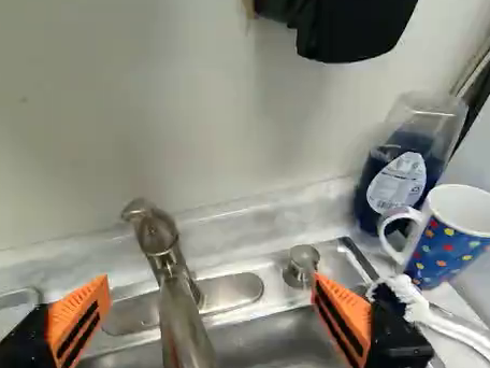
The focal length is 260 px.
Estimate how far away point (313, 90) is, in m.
0.327
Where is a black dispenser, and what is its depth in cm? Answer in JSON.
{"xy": [360, 6], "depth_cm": 18.3}
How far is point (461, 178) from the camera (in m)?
0.357
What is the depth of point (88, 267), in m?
0.431
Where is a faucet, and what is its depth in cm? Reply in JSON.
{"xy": [184, 352], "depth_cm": 17.3}
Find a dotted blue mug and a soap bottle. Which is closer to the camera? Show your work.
Dotted blue mug: at (457, 242), depth ≈ 30.0 cm
Soap bottle: at (402, 173), depth ≈ 34.1 cm
Comparison: 30.0 < 34.1
Closer to the camera: dotted blue mug
